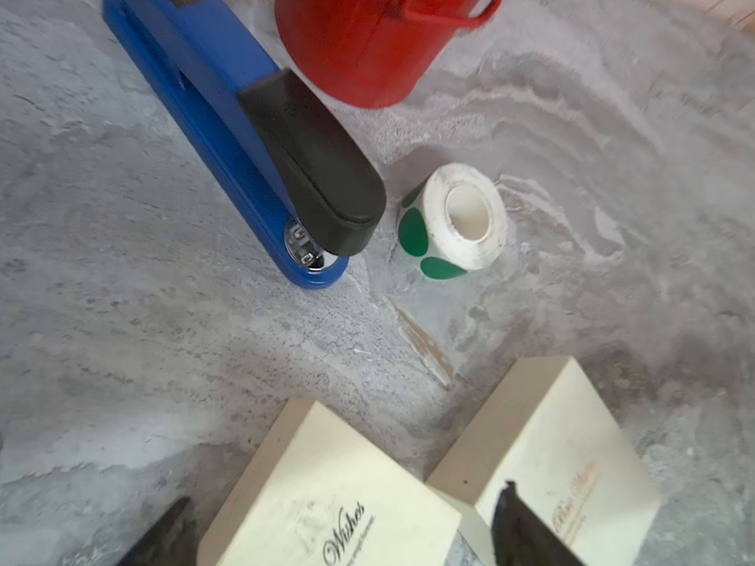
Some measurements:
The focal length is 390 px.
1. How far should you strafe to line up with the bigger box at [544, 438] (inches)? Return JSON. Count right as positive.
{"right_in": 3.7}
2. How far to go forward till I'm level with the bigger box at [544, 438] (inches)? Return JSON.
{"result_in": 2.7}
